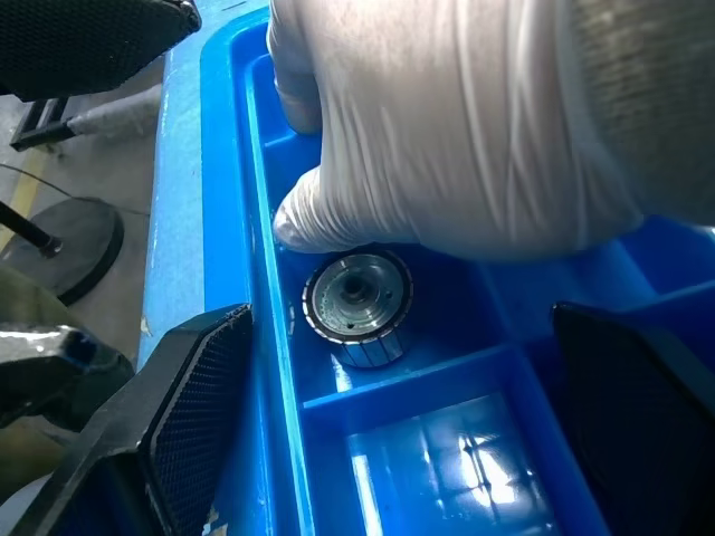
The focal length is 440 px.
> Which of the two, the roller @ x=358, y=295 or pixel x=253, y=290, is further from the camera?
Between the roller @ x=358, y=295 and pixel x=253, y=290, the one lying at greater depth is the roller @ x=358, y=295.
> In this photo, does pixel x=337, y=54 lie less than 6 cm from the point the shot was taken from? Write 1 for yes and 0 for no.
0
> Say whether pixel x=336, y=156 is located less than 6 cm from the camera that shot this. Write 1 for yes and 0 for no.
0
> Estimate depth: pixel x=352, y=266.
From where the picture was taken, pixel x=352, y=266 is about 14.1 cm away.
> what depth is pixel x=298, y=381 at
The camera's distance to pixel x=298, y=381 comes out to 11.0 cm.
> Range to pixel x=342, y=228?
Along the camera's viewing axis, pixel x=342, y=228 is 10.7 cm out.
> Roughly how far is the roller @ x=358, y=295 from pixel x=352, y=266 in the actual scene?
The vector from the roller @ x=358, y=295 to pixel x=352, y=266 has a length of 1.0 cm.
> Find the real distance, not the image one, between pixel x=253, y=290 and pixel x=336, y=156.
Straight-line distance, pixel x=253, y=290 to pixel x=336, y=156: 4.3 cm.
